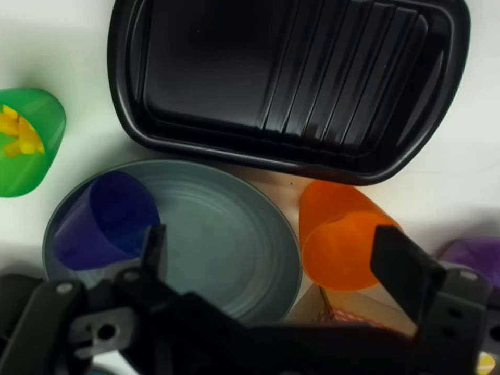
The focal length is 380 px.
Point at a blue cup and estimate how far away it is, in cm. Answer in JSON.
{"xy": [99, 236], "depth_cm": 29.6}
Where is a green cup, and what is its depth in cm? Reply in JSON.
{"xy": [3, 176], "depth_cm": 30.4}
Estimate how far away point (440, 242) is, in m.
0.378
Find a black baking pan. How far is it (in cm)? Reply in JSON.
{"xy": [300, 87], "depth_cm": 31.1}
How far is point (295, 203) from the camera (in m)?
0.367
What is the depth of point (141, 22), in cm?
28.2
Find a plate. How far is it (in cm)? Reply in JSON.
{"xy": [233, 248], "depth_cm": 39.1}
